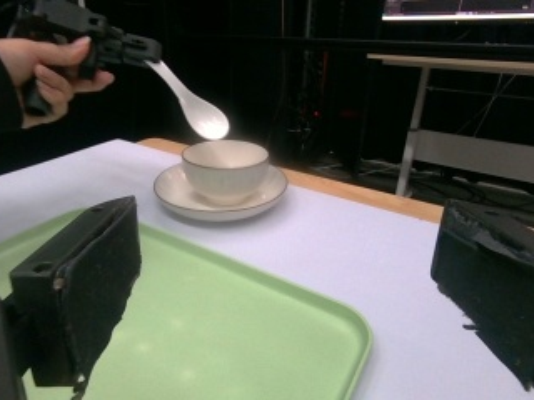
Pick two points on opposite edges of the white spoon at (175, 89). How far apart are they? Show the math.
Actual span: about 12.5 cm
Opposite edges: (146, 60), (223, 136)
Span in pixels = sqrt((223 - 146)^2 + (136 - 60)^2) = 108 px
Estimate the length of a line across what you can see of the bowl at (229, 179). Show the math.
Actual span: about 10.4 cm
Opposite edges: (184, 172), (267, 172)
Span in pixels = 267 - 184 = 83 px
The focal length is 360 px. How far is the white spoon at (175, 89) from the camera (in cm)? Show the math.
Distance from the camera = focal length * actual span / span in pixels = 360 * 12.5 / 108 = 41.7 cm
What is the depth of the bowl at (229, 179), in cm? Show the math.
Distance from the camera = focal length * actual span / span in pixels = 360 * 10.4 / 83 = 45.1 cm
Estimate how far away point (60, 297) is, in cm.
6.5
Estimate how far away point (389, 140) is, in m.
2.231
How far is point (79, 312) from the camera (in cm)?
7.0
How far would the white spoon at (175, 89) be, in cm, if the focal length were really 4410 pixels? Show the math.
Distance from the camera = focal length * actual span / span in pixels = 4410 * 12.5 / 108 = 510.4 cm
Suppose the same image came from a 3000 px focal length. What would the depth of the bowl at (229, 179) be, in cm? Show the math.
Distance from the camera = focal length * actual span / span in pixels = 3000 * 10.4 / 83 = 375.9 cm
